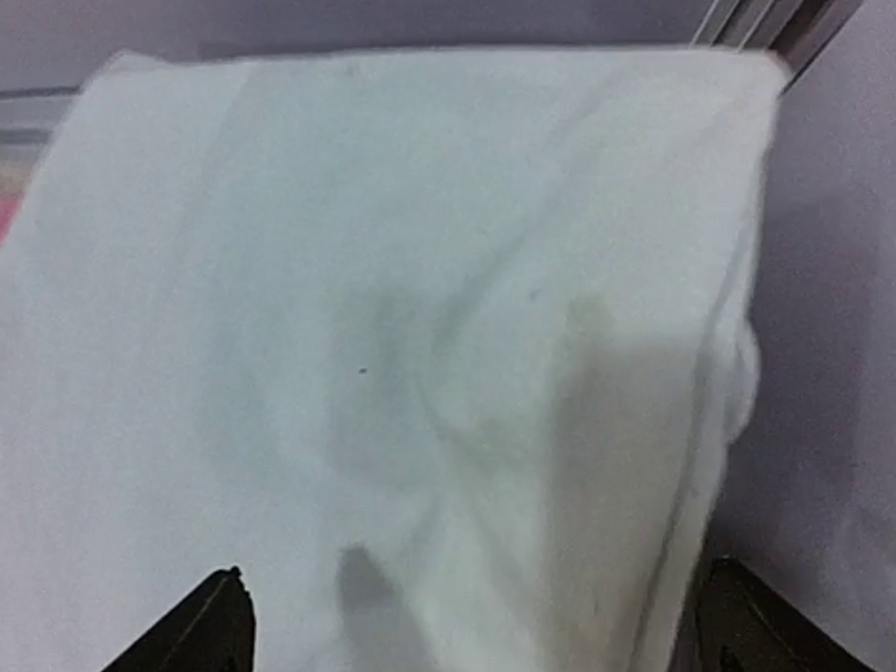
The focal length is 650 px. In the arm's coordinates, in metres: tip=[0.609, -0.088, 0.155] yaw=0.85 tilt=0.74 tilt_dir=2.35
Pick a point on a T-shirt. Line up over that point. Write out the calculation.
T-shirt: at (388, 335)
Where the gripper would land: (463, 573)
Error right in the image ≈ -0.016 m
Error up in the image ≈ 0.053 m
Image right, in the arm's axes = (cos(yaw), sin(yaw)) = (cos(0.85), sin(0.85)) = (0.660, 0.751)
Image up, in the arm's axes = (-sin(yaw), cos(yaw)) = (-0.751, 0.660)
Move = error right × image right + error up × image up = -0.016 × (0.660, 0.751) + 0.053 × (-0.751, 0.660) = (-0.050, 0.023) m
New position = tip + move = (0.609, -0.088) + (-0.050, 0.023) = (0.559, -0.065) m
Distance to move = √((-0.050)² + 0.023²) = 0.055 m
Lined up to begin with (within 0.02 m)? 0.055 ≥ 0.02, so no
